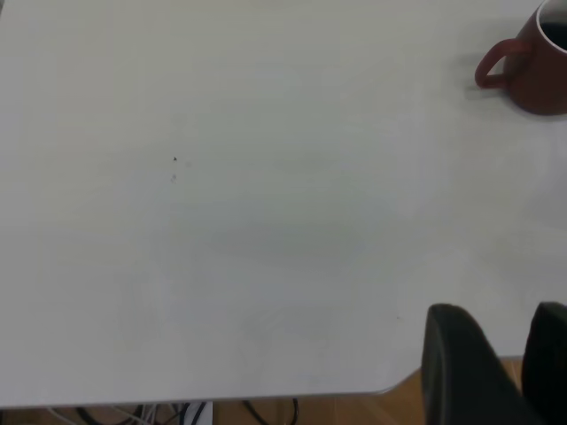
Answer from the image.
Which of the spot at (200, 128) or the spot at (453, 259) is the shorter distance from the camera?
(A) the spot at (200, 128) (B) the spot at (453, 259)
B

quick q: the spot at (377, 269) under 30 centimetres from the cam?
(A) No (B) Yes
A

Tell me how far it is between the spot at (200, 128) and the spot at (329, 372).
(A) 40.6 centimetres (B) 86.2 centimetres (C) 27.9 centimetres (D) 59.2 centimetres
C

distance from camera to the spot at (129, 19)?
(A) 13.9 centimetres (B) 23.1 centimetres (C) 38.4 centimetres (D) 63.7 centimetres
D

Find the distance between the spot at (238, 160) and the spot at (453, 259).
(A) 22.8 centimetres (B) 110.3 centimetres (C) 38.5 centimetres (D) 65.2 centimetres
A

Please report the distance between the lens and the spot at (329, 372).
(A) 131.9 centimetres (B) 77.3 centimetres (C) 26.5 centimetres (D) 45.3 centimetres
D

Tell me the distance from the viewpoint to the spot at (373, 87).
(A) 31.0 centimetres (B) 108.5 centimetres (C) 58.0 centimetres
C

Compute the depth of the spot at (238, 160) in camera coordinates.
(A) 6.6 centimetres (B) 54.7 centimetres (C) 13.4 centimetres (D) 27.0 centimetres
B

